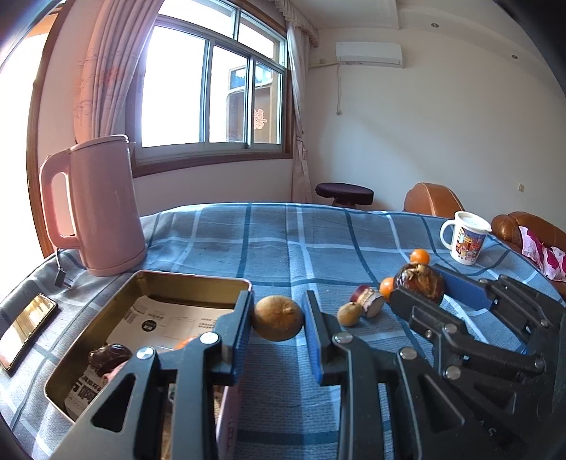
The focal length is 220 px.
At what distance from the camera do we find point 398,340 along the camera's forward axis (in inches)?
7.56

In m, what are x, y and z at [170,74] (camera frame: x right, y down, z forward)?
(-0.655, -1.035, 0.916)

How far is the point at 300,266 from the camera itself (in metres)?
0.320

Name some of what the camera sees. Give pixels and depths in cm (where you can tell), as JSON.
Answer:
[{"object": "phone", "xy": [25, 329]}, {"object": "dark wrinkled fruit", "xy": [105, 356]}, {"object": "round brown fruit", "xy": [278, 317], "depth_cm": 9.9}, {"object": "pink kettle", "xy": [96, 205], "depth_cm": 25.1}, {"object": "cut purple fruit", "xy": [370, 301], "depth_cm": 22.0}, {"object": "stool", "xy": [345, 193], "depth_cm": 193.8}]

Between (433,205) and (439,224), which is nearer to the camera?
(439,224)

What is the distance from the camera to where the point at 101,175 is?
9.61 inches

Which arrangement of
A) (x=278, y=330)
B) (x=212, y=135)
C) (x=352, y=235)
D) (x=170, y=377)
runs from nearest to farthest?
(x=170, y=377) → (x=278, y=330) → (x=352, y=235) → (x=212, y=135)

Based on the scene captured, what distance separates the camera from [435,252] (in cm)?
38.9

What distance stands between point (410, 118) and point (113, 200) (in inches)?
103.04

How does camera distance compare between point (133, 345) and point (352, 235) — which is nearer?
point (133, 345)

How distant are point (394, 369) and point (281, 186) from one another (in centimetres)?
227.5

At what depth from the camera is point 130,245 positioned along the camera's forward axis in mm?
313

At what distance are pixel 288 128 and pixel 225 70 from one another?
1018 millimetres

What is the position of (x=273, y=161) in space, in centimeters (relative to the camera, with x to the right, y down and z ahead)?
(-3.3, -78.7, 202.2)

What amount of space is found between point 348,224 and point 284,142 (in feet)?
6.672

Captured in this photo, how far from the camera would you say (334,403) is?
13.4 centimetres

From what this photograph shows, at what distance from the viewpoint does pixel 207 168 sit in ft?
4.369

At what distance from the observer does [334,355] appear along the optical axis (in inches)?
2.86
